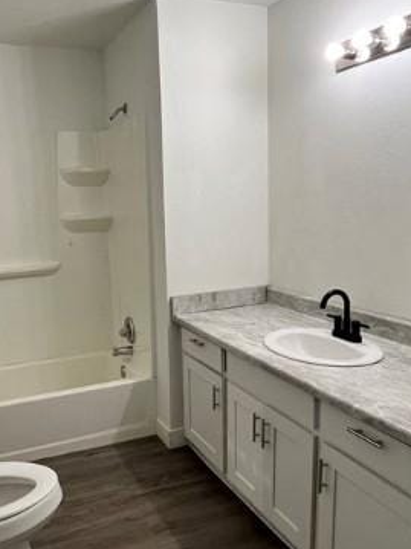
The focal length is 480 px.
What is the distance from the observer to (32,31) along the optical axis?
2683 mm

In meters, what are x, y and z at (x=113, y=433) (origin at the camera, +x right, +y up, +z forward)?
(-0.56, -0.94, 2.76)

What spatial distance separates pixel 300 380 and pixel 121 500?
46.5 inches

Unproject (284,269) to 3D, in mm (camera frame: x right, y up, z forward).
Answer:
(409, 22, 2724)

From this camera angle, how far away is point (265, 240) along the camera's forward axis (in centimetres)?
282

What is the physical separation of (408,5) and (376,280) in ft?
3.51

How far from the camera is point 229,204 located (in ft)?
8.82

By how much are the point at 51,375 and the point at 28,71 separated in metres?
2.03

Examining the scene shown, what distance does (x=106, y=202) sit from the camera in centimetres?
331

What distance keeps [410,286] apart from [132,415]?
1.66 meters

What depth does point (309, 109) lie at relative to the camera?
96.8 inches

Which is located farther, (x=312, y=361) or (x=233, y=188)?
(x=233, y=188)

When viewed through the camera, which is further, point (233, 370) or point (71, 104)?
point (71, 104)

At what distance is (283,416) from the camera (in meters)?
1.83

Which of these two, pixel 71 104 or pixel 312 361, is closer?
pixel 312 361

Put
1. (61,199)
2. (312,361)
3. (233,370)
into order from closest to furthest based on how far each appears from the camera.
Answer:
(312,361) < (233,370) < (61,199)

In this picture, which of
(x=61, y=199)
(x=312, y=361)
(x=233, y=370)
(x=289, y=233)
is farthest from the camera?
(x=61, y=199)

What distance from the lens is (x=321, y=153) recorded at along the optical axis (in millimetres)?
2415

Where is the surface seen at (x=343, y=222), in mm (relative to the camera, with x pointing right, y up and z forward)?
(608, 237, 2335)

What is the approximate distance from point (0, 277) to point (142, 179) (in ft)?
3.92

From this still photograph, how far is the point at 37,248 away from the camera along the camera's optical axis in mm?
3147

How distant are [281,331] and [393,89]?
1079 mm

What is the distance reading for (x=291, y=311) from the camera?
2.65m
